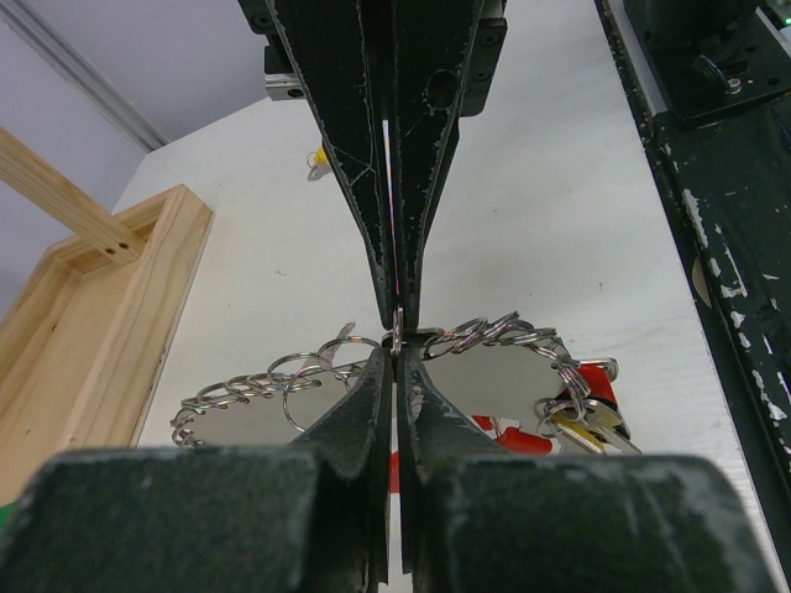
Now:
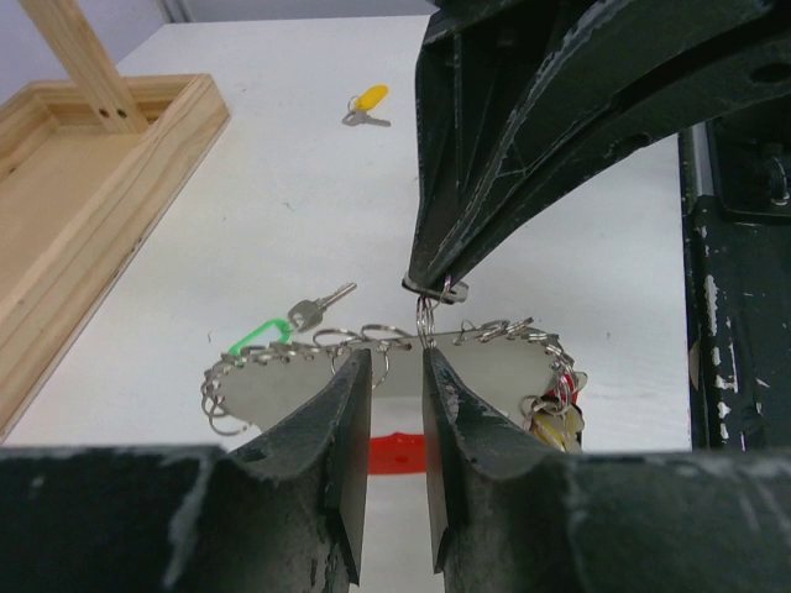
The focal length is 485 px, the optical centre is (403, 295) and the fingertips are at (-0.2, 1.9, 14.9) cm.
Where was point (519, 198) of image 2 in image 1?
[394, 196]
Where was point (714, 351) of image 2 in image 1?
[712, 262]
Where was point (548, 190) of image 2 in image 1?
[413, 175]
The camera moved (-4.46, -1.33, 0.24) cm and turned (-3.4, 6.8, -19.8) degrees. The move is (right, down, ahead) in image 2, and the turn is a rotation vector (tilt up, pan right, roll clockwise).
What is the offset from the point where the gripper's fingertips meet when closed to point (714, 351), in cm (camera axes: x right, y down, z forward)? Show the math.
Same point in image 1: (712, 262)
Lens distortion: small
Corrected for the turn = (712, 262) rotated by (3.4, -6.8, 19.8) degrees = (635, 327)
Parallax in x = 635 - 714 = -79 px
Pixels from centre = 635 - 403 = 232 px
Depth = (focal length * move right - pixels from centre * move ahead) / parallax = (485 * (-4.46) - 232 * 0.24) / (-79) = (-2163.1 - 55.68) / (-79) = -2218.78 / (-79) = 28.1 cm
Right of the camera: about 18.3 cm
Down from the camera: about 3.3 cm
From the fingertips = (right, down, depth) - fingertips = (18.3, 3.3, 28.1) - (-0.2, 1.9, 14.9) = (18.5, 1.4, 13.2) cm
Between the fingers? no
